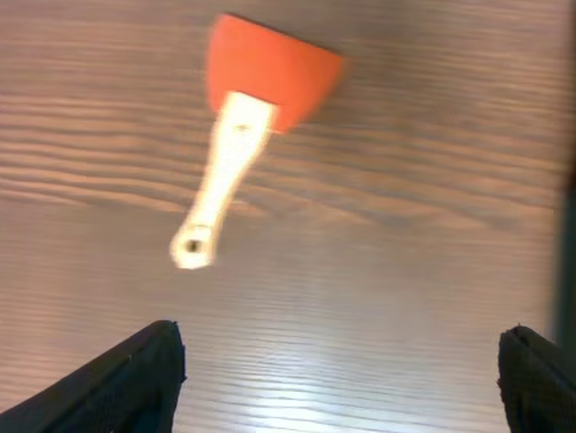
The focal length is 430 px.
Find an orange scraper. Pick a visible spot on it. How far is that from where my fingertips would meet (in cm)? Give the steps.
Where the fingertips would meet: pixel (339, 347), depth ≈ 9.5 cm
Orange scraper: pixel (275, 73), depth ≈ 31.9 cm
Forward = object depth − fingertip depth = 31.9 − 9.5 = 22.4 cm
Right of the fingertips ≈ -5.0 cm
Down from the fingertips ≈ -12.3 cm
Distance = √(forward² + right² + down²) = √(22.4² + (-5.0)² + (-12.3)²) = 26.0 cm
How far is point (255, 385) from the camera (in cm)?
30.3
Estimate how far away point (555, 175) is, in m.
0.320
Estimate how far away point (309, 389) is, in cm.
30.2
